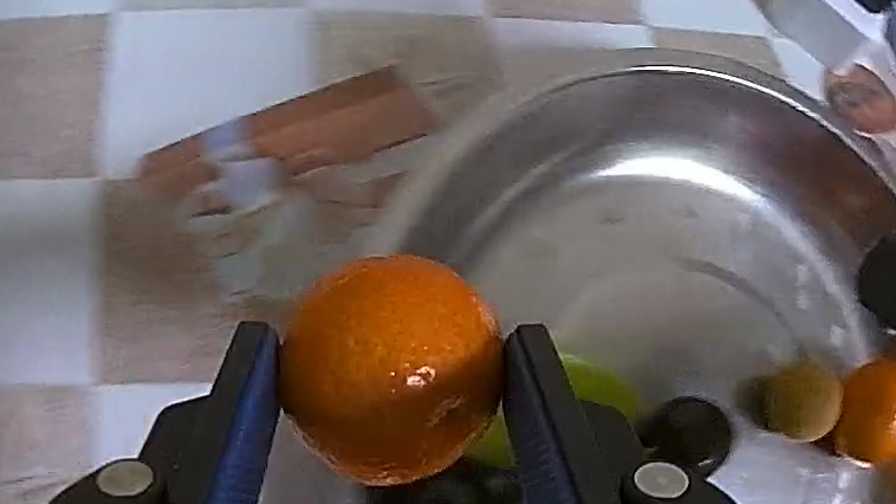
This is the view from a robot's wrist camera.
In terms of the image's left and right, which way does the steel bowl at (688, 217) go to reach the orange at (393, 350)?
A. right
B. left
Answer:
B. left
Looking at the orange at (393, 350), would the steel bowl at (688, 217) have to come closer to the camera or go farther from it to end up there?
A. farther
B. closer
Answer:
B. closer
Given a maximum jaw aperture of 1.8 cm, is the orange at (393, 350) narrow enough to be grasped between the jaws?
A. Yes
B. No
Answer:
B. No
